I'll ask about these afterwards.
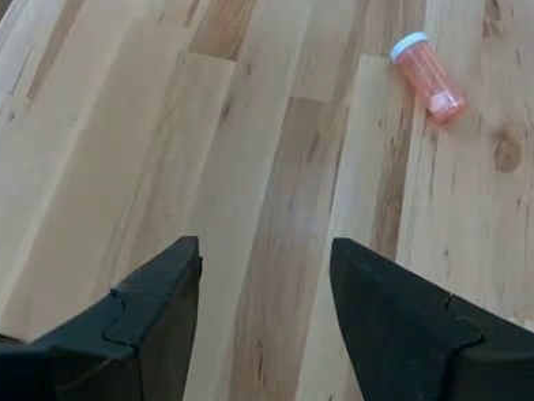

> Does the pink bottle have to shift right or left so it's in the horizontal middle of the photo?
left
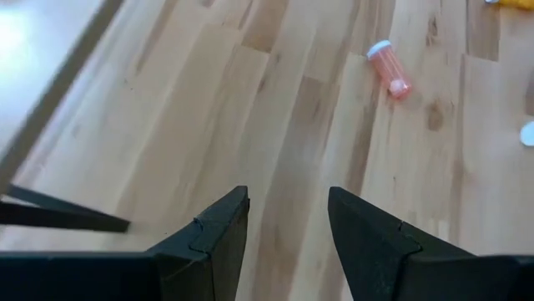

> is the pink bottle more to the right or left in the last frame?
right
